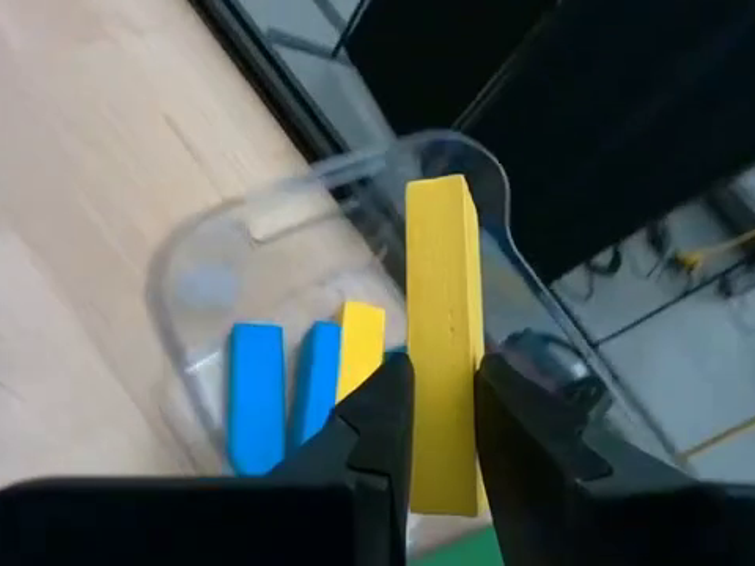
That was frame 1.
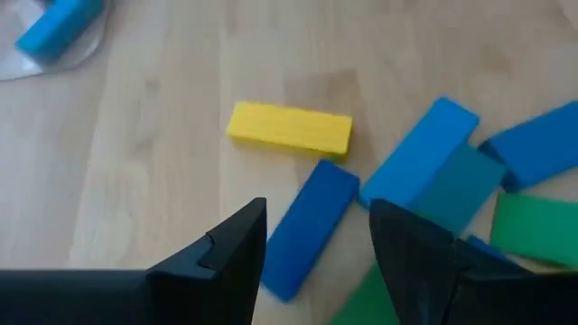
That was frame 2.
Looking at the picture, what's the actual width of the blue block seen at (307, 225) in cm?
around 2.6 centimeters
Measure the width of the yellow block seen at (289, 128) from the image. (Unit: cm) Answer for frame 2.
around 2.7 centimeters
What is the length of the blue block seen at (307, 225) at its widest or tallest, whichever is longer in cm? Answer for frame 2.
around 7.1 centimeters
